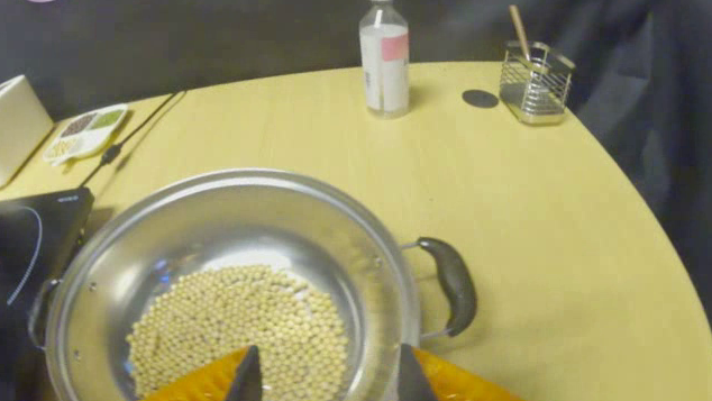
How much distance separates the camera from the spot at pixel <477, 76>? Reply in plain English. Estimated at 22.1 inches.
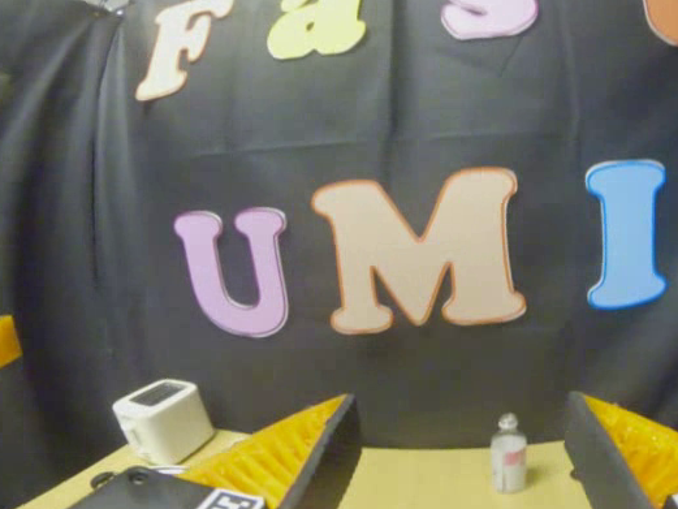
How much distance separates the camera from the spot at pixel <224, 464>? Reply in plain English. Estimated at 4.0 inches.
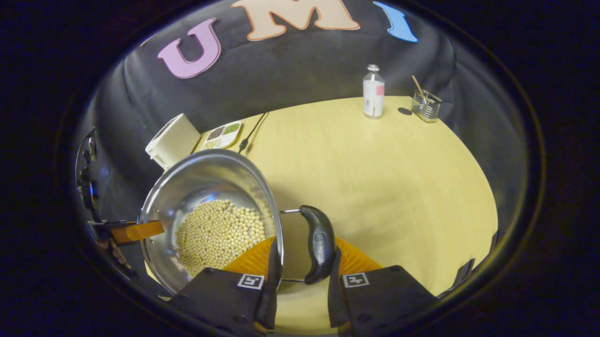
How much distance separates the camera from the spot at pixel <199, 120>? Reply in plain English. Estimated at 20.5 inches.
